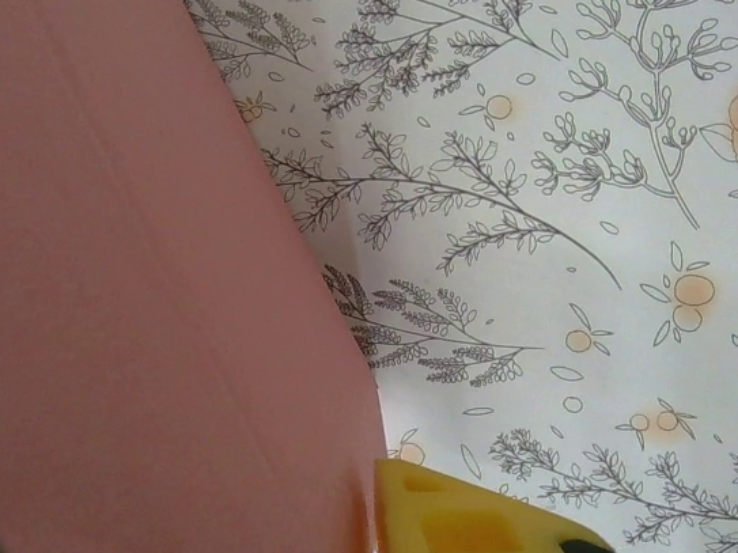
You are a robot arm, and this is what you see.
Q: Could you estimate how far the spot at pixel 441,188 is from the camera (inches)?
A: Depth: 7.8 inches.
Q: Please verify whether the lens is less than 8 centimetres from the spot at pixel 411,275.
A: Nope.
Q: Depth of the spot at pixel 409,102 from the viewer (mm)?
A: About 201 millimetres from the camera.
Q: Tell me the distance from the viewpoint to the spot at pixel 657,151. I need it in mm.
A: Roughly 189 millimetres.
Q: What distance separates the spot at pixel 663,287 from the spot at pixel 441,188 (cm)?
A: Roughly 8.6 centimetres in a straight line.
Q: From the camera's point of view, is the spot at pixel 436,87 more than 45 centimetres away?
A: Nope.
